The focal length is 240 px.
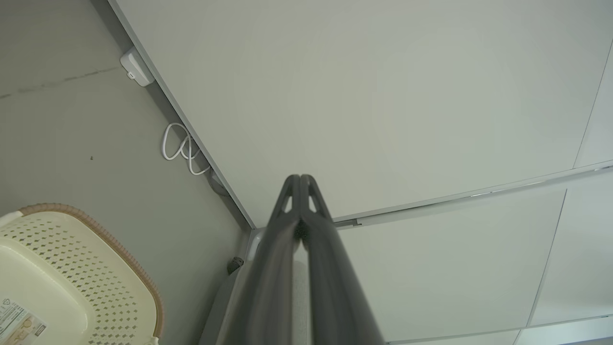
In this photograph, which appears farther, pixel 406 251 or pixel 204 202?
pixel 406 251

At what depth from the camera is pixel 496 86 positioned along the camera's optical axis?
2.056 feet

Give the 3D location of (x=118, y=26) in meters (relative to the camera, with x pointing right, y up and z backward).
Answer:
(-0.542, 0.400, -0.644)

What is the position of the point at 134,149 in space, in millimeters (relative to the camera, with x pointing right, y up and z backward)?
(-457, 41, -609)

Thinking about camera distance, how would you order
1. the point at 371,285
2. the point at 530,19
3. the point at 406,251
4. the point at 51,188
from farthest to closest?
the point at 371,285 → the point at 406,251 → the point at 530,19 → the point at 51,188

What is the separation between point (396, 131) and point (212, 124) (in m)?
0.573

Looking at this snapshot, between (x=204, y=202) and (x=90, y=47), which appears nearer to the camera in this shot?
(x=90, y=47)

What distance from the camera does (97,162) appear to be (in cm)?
51.1

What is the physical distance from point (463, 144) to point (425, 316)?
109.6cm

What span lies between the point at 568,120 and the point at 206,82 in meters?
1.080

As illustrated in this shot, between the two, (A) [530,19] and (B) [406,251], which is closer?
(A) [530,19]

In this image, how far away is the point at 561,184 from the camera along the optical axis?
76.7cm

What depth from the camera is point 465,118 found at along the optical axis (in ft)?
2.239

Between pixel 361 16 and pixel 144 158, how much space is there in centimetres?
67.8

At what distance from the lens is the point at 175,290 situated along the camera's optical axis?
0.621 meters

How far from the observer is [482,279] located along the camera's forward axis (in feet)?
3.533

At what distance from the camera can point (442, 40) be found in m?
0.576

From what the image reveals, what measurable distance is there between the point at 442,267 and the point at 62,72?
1443 mm

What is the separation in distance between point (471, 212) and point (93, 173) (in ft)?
3.791

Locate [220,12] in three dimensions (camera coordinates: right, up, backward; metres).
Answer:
(-0.213, 0.378, -0.569)

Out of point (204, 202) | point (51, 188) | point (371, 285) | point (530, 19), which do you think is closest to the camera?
point (51, 188)

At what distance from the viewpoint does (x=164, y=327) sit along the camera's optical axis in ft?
1.836

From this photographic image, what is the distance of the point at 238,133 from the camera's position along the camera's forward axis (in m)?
0.750
